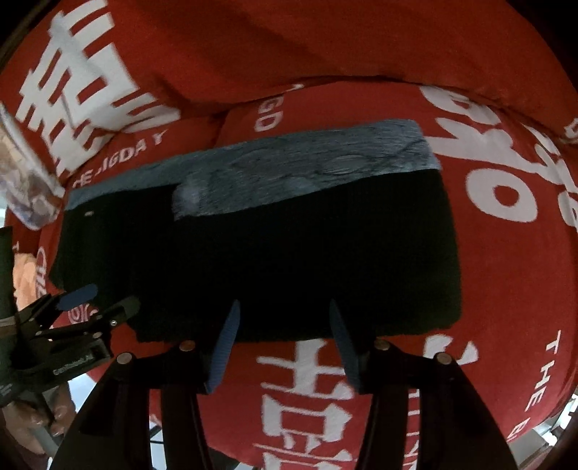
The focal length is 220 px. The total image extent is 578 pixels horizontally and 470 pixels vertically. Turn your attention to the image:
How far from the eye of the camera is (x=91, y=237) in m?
0.249

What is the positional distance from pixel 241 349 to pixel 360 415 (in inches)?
4.79

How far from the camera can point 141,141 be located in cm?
28.1

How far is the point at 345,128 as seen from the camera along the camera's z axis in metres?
0.158

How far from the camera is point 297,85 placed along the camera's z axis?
0.226 meters

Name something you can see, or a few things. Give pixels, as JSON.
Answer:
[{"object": "red cover", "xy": [506, 289]}]

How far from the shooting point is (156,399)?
209 mm

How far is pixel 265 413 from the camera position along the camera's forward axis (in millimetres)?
162

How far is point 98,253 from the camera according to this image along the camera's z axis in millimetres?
240

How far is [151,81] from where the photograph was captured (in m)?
0.180

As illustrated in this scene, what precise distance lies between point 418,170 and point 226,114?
10.70 inches

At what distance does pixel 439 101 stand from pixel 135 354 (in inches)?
19.59

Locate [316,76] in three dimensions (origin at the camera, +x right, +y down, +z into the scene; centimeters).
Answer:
(4.2, -21.4, 21.3)

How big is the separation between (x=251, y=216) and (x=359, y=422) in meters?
0.196

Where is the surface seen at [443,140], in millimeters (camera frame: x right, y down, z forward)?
(169, -113, 168)

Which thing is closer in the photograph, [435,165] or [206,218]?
[435,165]

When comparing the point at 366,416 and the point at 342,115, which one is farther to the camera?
the point at 342,115

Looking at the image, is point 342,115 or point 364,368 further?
point 342,115
